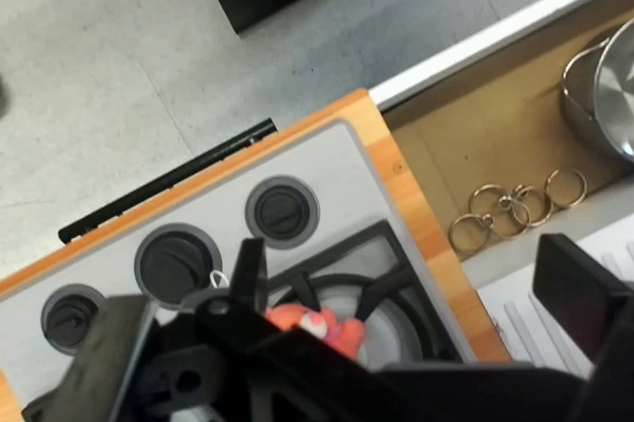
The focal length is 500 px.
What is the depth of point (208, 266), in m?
0.326
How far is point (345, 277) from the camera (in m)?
0.318
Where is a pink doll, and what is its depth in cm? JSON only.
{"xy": [348, 337], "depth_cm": 29.6}
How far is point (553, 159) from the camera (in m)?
0.423
